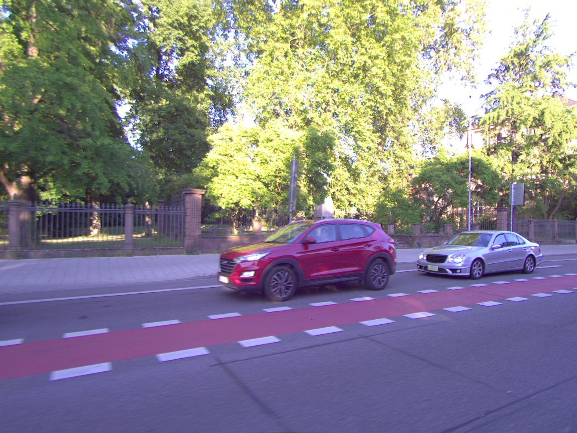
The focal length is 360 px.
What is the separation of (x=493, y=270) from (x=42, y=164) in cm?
1707

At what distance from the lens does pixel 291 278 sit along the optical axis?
7305mm

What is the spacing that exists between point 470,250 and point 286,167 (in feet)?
28.7

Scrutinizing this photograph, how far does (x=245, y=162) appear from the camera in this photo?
605 inches

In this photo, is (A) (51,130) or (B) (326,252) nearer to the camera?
(B) (326,252)

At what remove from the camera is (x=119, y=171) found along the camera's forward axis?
48.2 ft

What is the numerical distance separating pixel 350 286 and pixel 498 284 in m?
3.77

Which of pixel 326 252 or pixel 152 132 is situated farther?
pixel 152 132

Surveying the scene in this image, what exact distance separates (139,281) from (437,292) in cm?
767

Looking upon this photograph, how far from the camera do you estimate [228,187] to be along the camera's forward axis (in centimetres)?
1514

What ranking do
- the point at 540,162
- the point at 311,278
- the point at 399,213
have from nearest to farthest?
the point at 311,278 → the point at 399,213 → the point at 540,162

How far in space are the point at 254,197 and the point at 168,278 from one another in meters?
6.68

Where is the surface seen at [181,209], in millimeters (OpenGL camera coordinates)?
(-5089, 328, -17011)

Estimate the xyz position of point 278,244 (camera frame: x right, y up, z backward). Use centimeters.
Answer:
(-20, -55, -725)

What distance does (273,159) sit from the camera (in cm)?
1627

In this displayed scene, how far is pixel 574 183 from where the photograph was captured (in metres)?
35.8

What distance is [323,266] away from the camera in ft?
25.2

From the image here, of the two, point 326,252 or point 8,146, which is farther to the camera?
point 8,146

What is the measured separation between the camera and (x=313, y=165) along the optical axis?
17003 millimetres

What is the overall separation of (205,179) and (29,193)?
7.63m

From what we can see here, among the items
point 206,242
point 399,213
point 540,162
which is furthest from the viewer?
point 540,162

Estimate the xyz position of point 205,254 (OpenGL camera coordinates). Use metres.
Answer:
(-3.45, -1.50, -14.73)

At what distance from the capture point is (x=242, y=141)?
17000 mm
